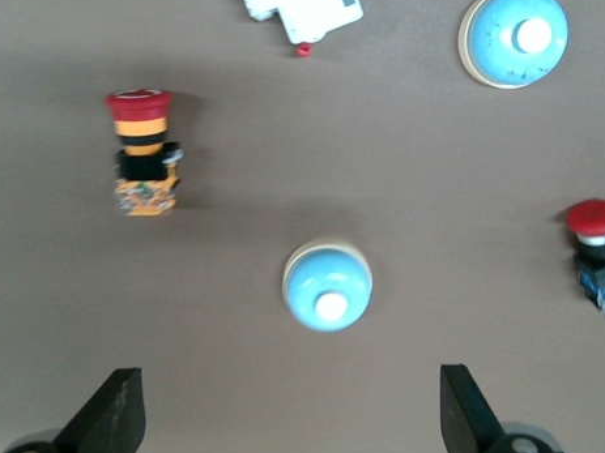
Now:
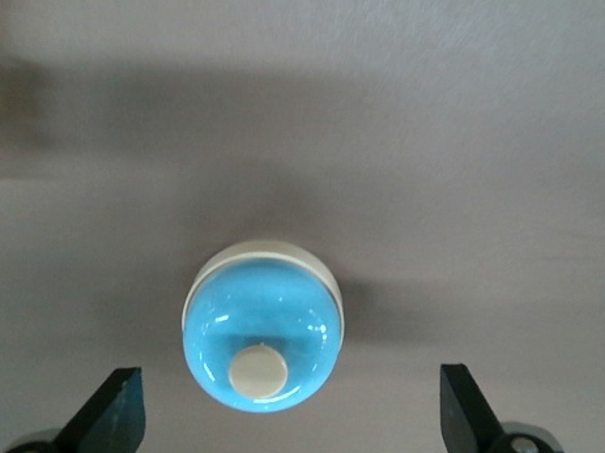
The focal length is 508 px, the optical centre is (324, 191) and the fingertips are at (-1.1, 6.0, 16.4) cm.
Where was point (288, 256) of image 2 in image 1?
[341, 247]
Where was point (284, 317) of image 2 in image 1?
[342, 278]
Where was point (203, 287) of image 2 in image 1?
[298, 264]
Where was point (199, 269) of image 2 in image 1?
[290, 255]
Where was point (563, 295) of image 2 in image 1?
[491, 264]
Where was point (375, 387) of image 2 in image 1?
[387, 319]
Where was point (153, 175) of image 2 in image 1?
[267, 205]
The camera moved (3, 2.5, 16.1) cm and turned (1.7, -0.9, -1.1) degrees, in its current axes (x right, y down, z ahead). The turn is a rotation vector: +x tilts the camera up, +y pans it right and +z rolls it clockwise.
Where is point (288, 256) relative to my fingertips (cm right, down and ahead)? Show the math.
In image 1: (341, 247)
Lens distortion: small
With the camera's turn undone = (341, 247) rotated by (-1.7, 0.9, 1.1) degrees = (348, 263)
Disparity in x = 348 - 288 = 60 px
Pixels from centre = 348 - 324 = 24 px
Depth = (focal length · move right - pixels from centre · move ahead) / disparity = (508 · 3 - 24 · 16.1) / 60 = (1524 - 386.4) / 60 = 1137.6 / 60 = 19.0 cm
Right of the camera = (x - centre x) · depth / focal length = (288 - 324) · 19.0 / 508 = -1.3 cm
Down from the camera = (y - centre y) · depth / focal length = (256 - 191) · 19.0 / 508 = 2.4 cm
Offset = (right, down, depth) - fingertips = (-1.3, 2.4, 19.0) - (-1.1, 6.0, 16.4) = (-0.2, -3.6, 2.6) cm
Would closing now pinch that exact spot? no
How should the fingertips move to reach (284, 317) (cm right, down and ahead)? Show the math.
In image 1: (342, 278)
Lens distortion: small
With the camera's turn undone = (342, 278) rotated by (-1.7, 0.9, 1.1) degrees = (348, 294)
Disparity in x = 348 - 284 = 64 px
Pixels from centre = 348 - 324 = 24 px
Depth = (focal length · move right - pixels from centre · move ahead) / disparity = (508 · 3 - 24 · 16.1) / 64 = (1524 - 386.4) / 64 = 1137.6 / 64 = 17.8 cm
Right of the camera = (x - centre x) · depth / focal length = (284 - 324) · 17.8 / 508 = -1.4 cm
Down from the camera = (y - centre y) · depth / focal length = (317 - 191) · 17.8 / 508 = 4.4 cm
Offset = (right, down, depth) - fingertips = (-1.4, 4.4, 17.8) - (-1.1, 6.0, 16.4) = (-0.3, -1.6, 1.4) cm
Would closing now pinch that exact spot? maybe
